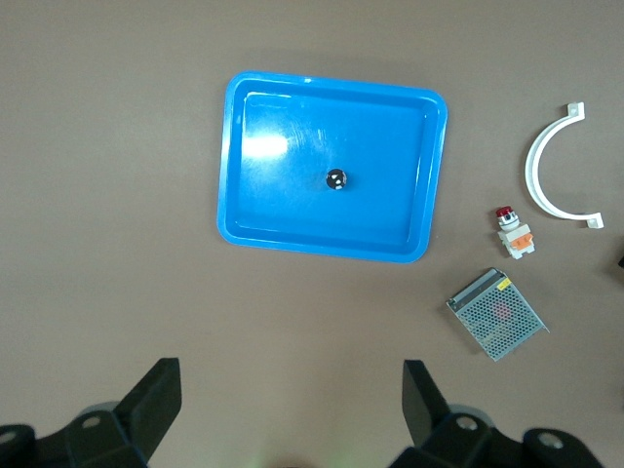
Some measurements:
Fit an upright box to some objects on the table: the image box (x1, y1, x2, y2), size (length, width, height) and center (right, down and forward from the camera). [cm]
1. white toy figure: [496, 206, 535, 259], [8.3, 4.3, 2.9], [31.7, -0.3, 59.5] cm
2. metal power supply: [447, 268, 548, 361], [12.3, 9.9, 3.8], [29.5, 12.9, 61.0] cm
3. blue plastic tray: [217, 72, 448, 263], [32.9, 26.1, 3.9], [2.6, -9.9, 58.4] cm

